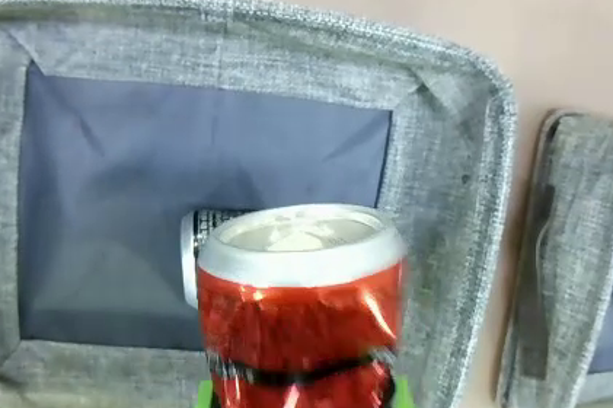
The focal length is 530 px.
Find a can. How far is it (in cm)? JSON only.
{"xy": [300, 337], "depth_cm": 11.6}
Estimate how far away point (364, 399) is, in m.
0.123
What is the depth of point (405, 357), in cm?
31.6
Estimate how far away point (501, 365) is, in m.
0.341
